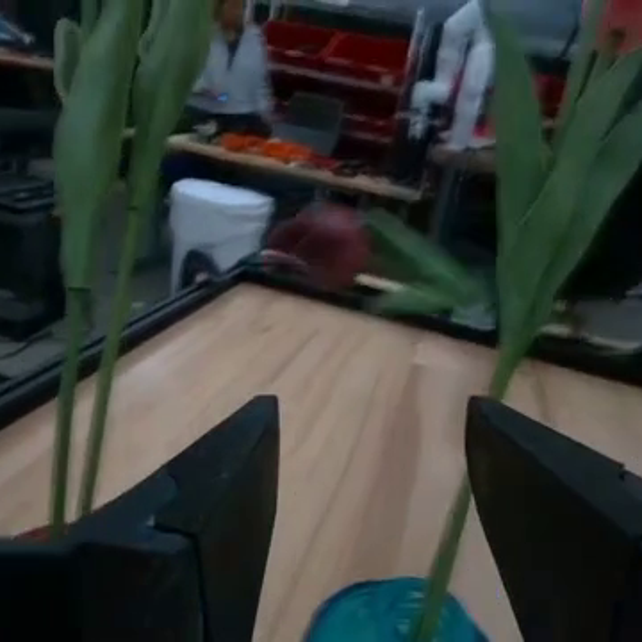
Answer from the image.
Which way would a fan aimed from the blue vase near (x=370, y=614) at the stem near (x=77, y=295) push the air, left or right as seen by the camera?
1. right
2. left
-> 2. left
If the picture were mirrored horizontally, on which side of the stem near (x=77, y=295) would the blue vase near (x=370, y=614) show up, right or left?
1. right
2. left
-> 2. left
